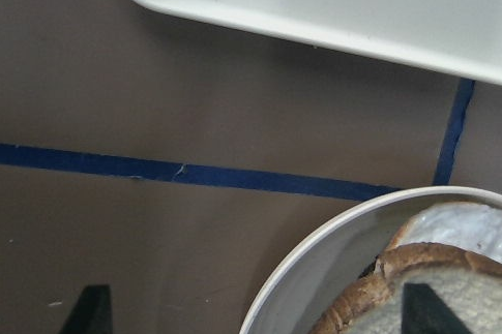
How far must the end effector move forward until its tips are level with the plate at [330, 257]?

3.5 in

Left or right of the gripper: the plate at [330, 257]?

right

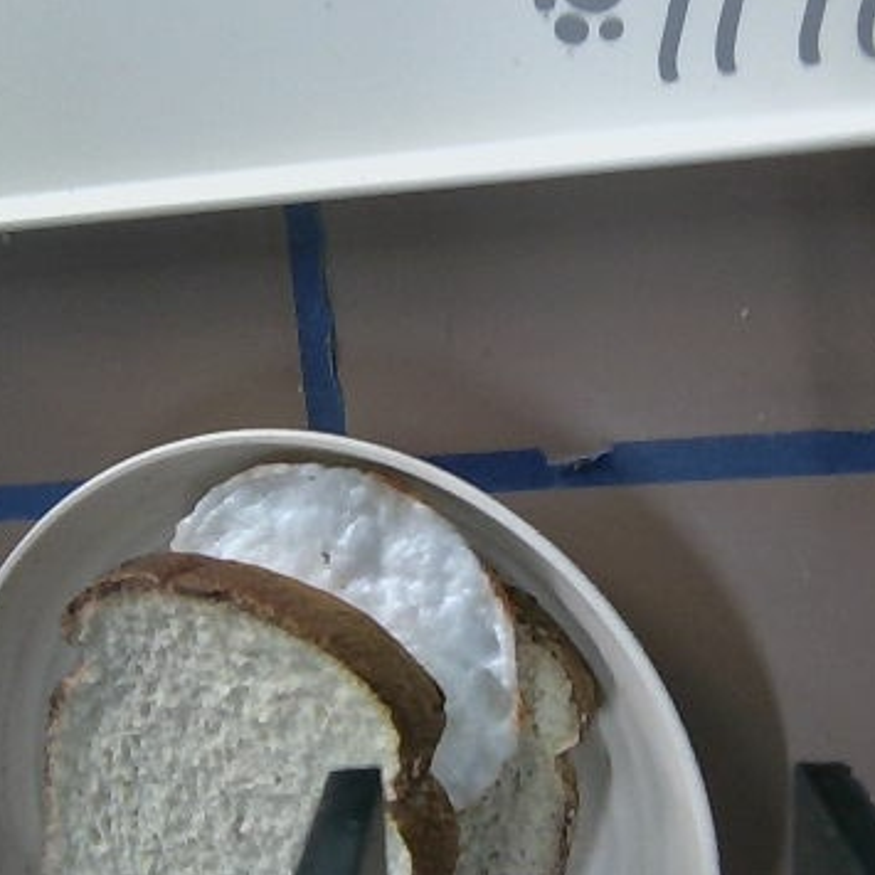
How far must the end effector move forward until its tips are level with the bread at [230, 683]?

3.2 in

Left or right of the gripper: the bread at [230, 683]?

left

